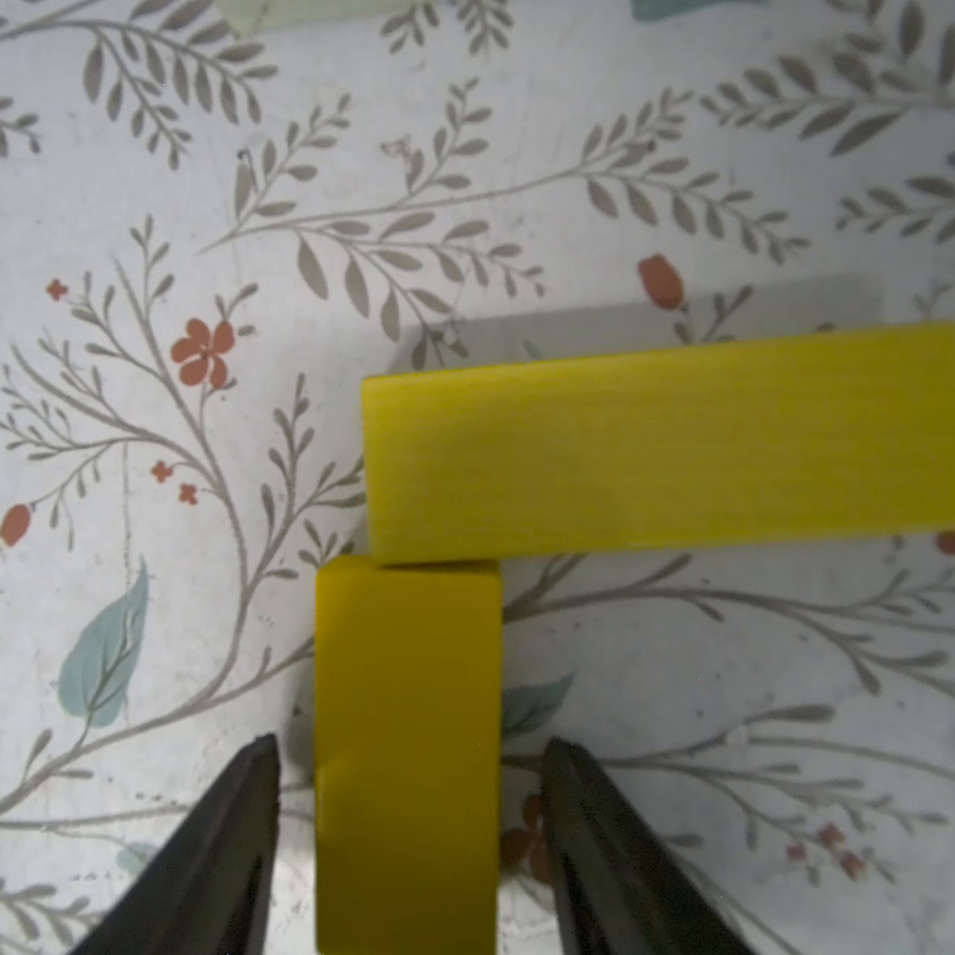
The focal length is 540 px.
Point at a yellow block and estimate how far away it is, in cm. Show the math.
Position in the image: (407, 663)
Endpoints: (314, 755), (500, 755)
Span in the image = 500 - 314 = 186 px
True span: about 3.0 cm
Depth = focal length * true span / span in the image = 540 * 3.0 / 186 = 8.7 cm
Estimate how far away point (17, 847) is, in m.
0.109
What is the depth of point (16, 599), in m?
0.108
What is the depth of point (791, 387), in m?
0.079
